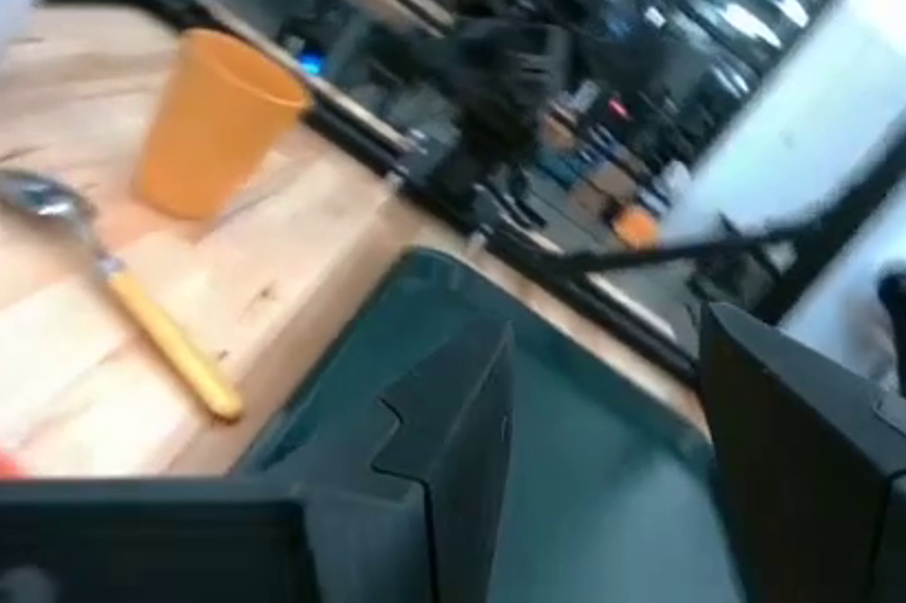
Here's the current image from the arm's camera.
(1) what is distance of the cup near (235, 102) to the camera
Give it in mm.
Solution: It's about 417 millimeters away.
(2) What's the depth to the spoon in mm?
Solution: That's 370 millimeters.
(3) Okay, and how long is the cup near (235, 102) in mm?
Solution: I'd put the cup near (235, 102) at 114 millimeters.
